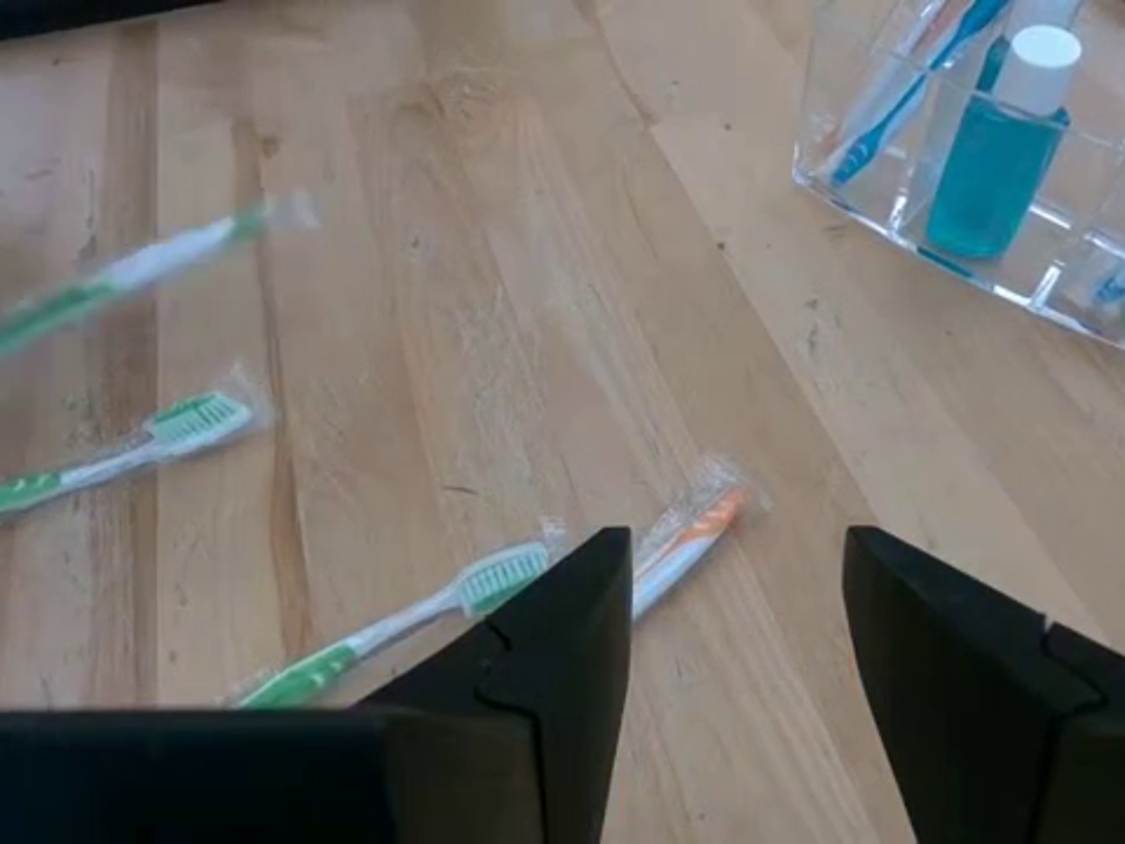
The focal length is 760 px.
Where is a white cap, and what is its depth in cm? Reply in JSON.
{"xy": [1044, 57], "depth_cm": 24.5}
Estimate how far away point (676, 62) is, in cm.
41.2
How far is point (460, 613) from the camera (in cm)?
24.0
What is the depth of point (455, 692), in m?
0.060
